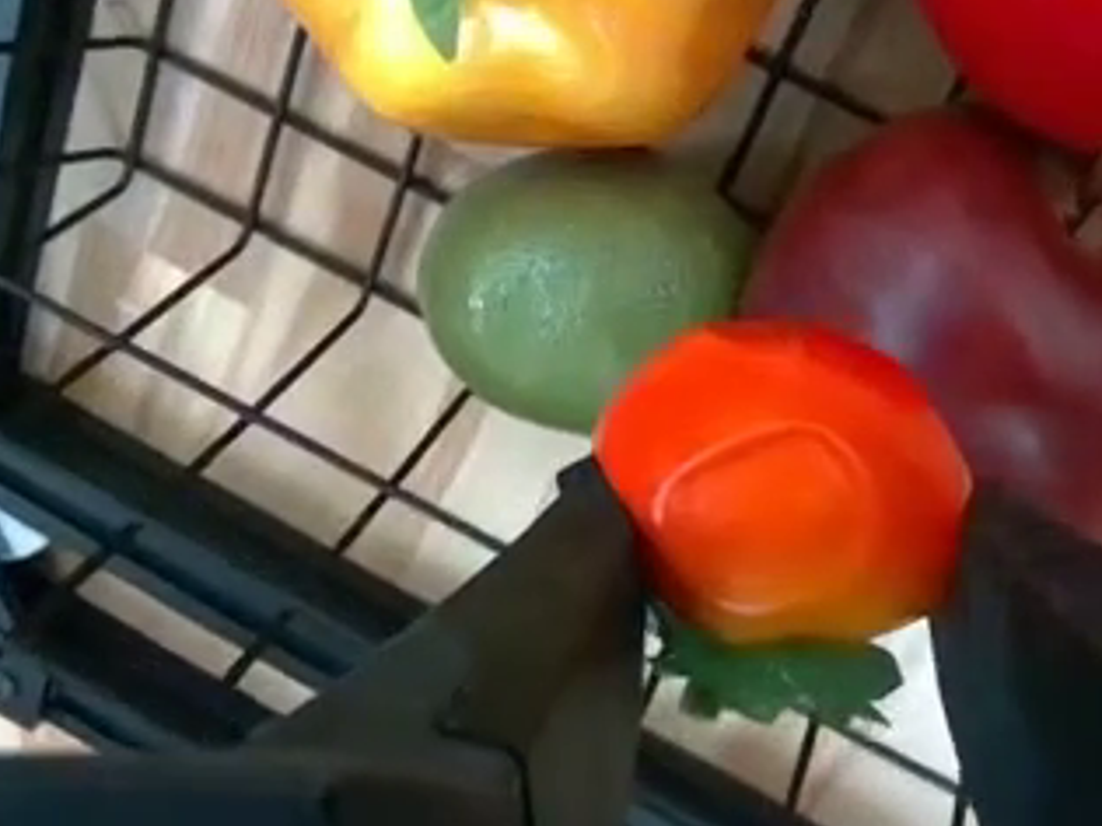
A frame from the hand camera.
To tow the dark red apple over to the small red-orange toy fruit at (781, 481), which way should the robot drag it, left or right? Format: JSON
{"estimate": "left"}
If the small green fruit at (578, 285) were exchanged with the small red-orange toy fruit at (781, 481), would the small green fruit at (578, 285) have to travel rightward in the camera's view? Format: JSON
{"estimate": "yes"}
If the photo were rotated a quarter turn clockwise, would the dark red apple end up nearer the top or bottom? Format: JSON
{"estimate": "bottom"}
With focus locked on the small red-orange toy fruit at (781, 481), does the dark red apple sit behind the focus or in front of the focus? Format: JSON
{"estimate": "behind the focus"}
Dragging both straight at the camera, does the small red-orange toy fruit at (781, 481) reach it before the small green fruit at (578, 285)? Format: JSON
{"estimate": "yes"}
